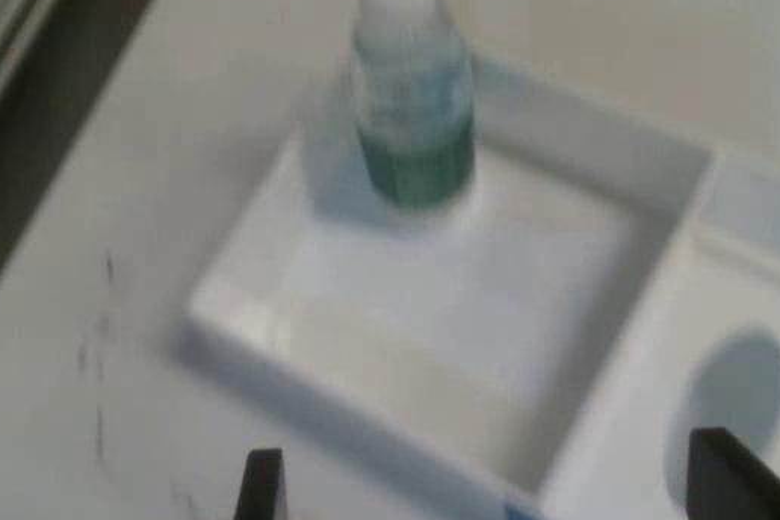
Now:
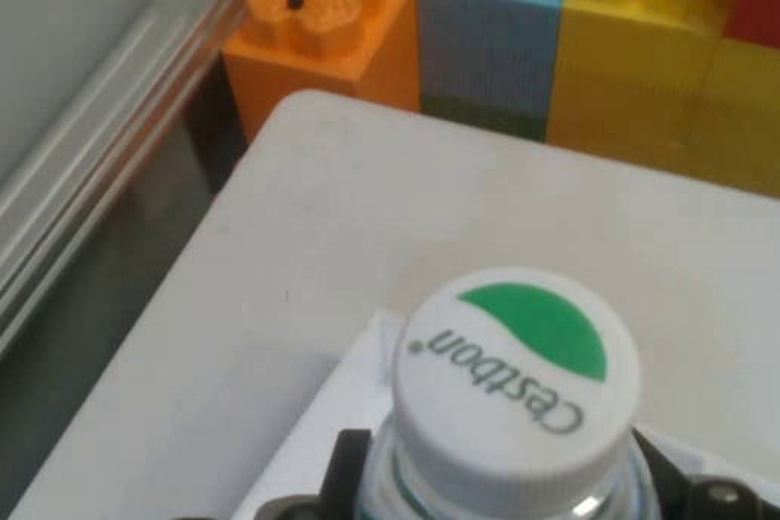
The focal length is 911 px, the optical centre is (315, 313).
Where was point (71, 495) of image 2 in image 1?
[72, 243]
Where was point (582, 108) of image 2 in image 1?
out of view
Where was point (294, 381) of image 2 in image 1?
[295, 123]
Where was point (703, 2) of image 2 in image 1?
out of view
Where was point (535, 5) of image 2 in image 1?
out of view
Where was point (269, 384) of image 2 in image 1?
[269, 127]
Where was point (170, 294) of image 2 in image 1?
[160, 35]
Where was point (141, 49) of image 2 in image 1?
out of view
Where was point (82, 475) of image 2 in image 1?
[81, 223]
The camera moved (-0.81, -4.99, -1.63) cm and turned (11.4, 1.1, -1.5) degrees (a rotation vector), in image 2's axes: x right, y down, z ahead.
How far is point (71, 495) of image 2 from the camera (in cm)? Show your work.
In image 1: (72, 243)
Lens distortion: small
With the camera's turn undone = (72, 243) rotated by (-11.4, -1.1, 1.5) degrees = (52, 418)
Shift in y = 418 - 495 = -77 px
Pixels from centre = 418 - 313 = 105 px
Depth = (focal length × move down - pixels from centre × move ahead) / shift = (911 × (-4.99) - 105 × (-1.63)) / (-77) = (-4545.89 - (-171.15)) / (-77) = -4374.74 / (-77) = 56.8 cm
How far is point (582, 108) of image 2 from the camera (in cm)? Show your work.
In image 1: out of view, so can't triangulate
Depth ≈ 95.0 cm
